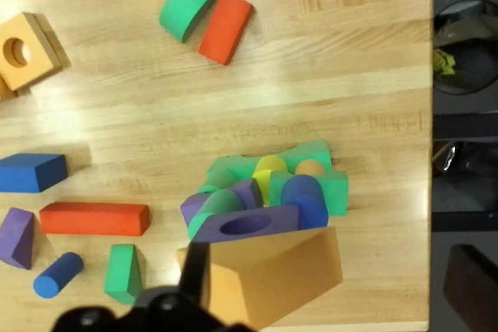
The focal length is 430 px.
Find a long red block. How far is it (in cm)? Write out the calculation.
Position in the image: (217, 53)
Edges: (209, 22), (241, 36)
Size in pixels = √((241 - 209)² + (36 - 22)²) = 35 px
True size ≈ 4.1 cm
Distance from the camera = focal length · true size / size in pixels = 430 · 4.1 / 35 = 50.4 cm
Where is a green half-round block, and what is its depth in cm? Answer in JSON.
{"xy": [185, 16], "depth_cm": 51.2}
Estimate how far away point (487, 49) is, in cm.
101.1
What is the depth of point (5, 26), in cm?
55.4
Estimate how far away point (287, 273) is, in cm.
24.4
